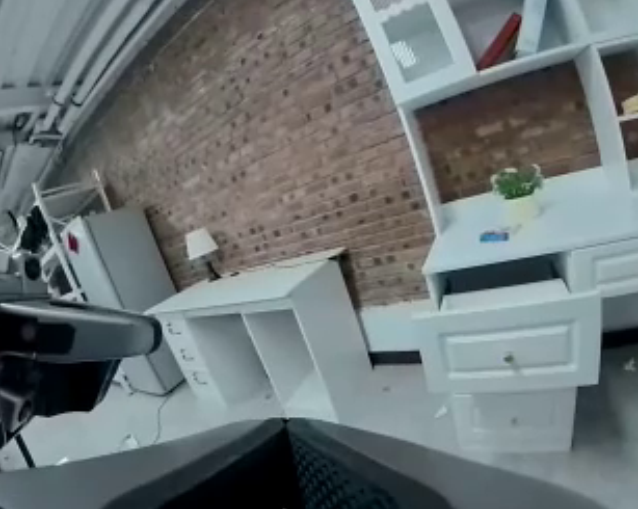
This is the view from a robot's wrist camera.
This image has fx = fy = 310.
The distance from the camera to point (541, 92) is 107.6 centimeters.
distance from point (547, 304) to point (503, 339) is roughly 11.4 centimeters
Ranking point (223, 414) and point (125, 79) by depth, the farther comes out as point (125, 79).
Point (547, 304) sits 53.8 centimeters from the camera.
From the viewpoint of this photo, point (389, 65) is 103.4 centimeters away.
